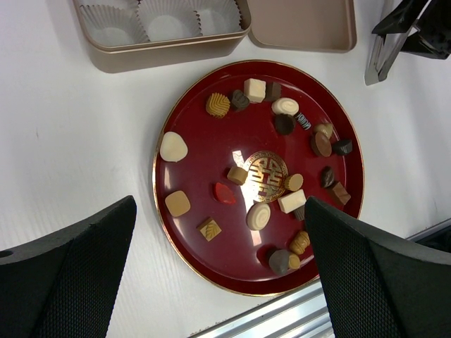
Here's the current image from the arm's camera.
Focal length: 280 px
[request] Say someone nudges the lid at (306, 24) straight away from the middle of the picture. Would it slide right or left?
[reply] right
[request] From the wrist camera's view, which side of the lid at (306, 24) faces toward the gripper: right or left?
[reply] left
